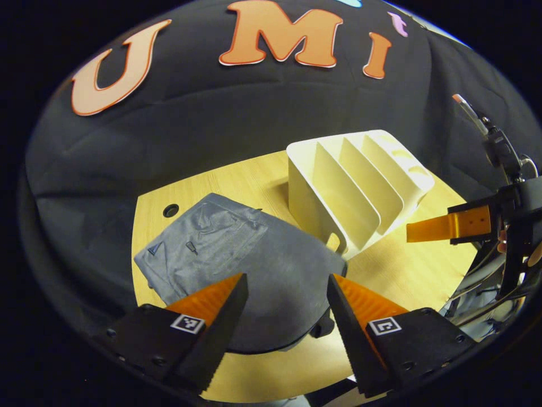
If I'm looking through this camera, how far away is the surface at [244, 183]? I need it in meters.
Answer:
0.571
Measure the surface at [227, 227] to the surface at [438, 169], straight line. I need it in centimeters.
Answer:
146.6
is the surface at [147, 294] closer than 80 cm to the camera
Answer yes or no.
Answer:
yes
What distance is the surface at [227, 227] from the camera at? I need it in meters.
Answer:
0.392
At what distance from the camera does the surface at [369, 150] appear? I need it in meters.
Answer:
0.459
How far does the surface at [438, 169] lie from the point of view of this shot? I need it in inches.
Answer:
34.9
